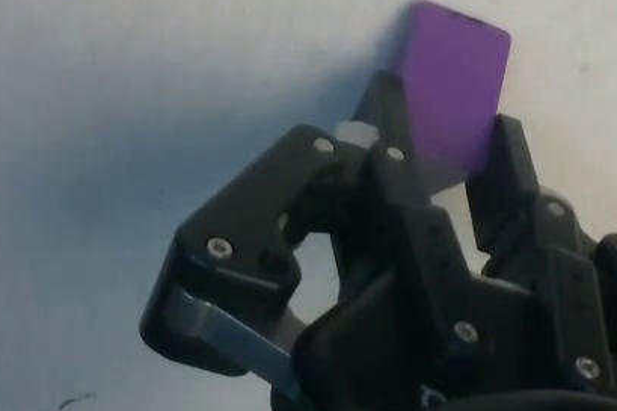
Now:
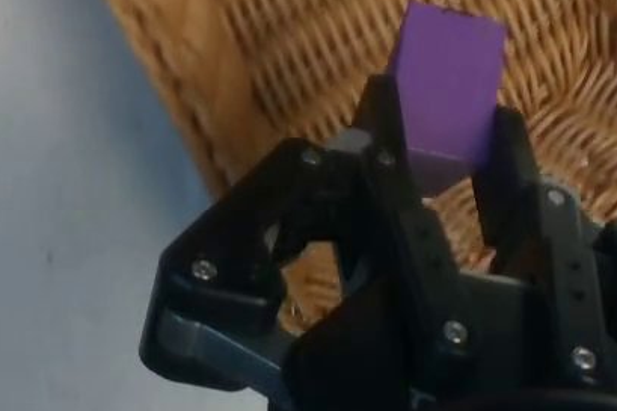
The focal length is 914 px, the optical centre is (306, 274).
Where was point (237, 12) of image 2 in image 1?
out of view
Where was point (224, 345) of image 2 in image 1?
moved
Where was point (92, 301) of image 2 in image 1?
out of view
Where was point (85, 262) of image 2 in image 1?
out of view
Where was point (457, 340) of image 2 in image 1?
moved
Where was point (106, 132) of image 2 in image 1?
out of view
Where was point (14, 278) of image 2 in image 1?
out of view
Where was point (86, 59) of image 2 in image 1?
out of view
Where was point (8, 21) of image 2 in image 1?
out of view
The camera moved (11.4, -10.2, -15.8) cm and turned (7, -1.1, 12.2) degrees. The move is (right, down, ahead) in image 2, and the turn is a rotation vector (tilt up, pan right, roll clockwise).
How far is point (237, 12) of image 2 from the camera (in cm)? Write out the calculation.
Same point in image 1: out of view, so can't triangulate
Estimated depth ≈ 34.2 cm
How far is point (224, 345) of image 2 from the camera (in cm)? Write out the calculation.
Same point in image 1: it moved, so can't triangulate
Estimated depth ≈ 15.4 cm
